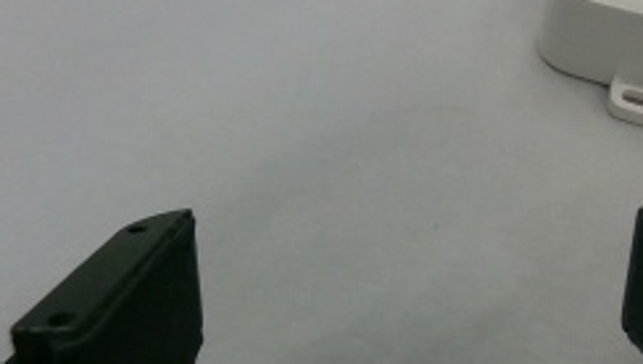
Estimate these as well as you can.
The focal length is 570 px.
The distance between the lens and pixel <343, 307> is 135 mm.
Straight-line distance, pixel <359, 275> to pixel <372, 25>: 84 mm.
Taking depth into account, pixel <251, 307> and pixel <467, 296> are 52 mm apart.
In this image, the depth of pixel <372, 25> is roughly 182 mm.
A string stretched from pixel <578, 241> to pixel <343, 307> would measure 59 mm.
From the viewpoint of this photo, pixel <578, 241> is 134 mm away.
